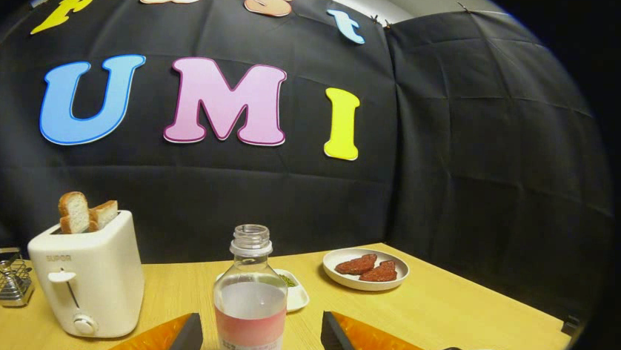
- Can you measure the small white dish near [295, 290] to point [462, 239] (centimeters)? Reply in plain English.
- The segment joining the small white dish near [295, 290] and point [462, 239] has a length of 78.6 cm.
- Given the wooden table near [452, 305] and point [360, 228], return the one closer to the camera. Reply in plain English.
- From the camera's viewpoint, the closer of the wooden table near [452, 305] and point [360, 228] is the wooden table near [452, 305].
- At what distance from the camera does the small white dish near [295, 290] appear (centimeters)? Reply in plain English.
- The small white dish near [295, 290] sits 38.0 cm from the camera.
- What distance separates the wooden table near [452, 305] from the plate near [365, 285] (centimeters)? Reply in plain English.
- The real-world distance between the wooden table near [452, 305] and the plate near [365, 285] is approximately 18.9 cm.
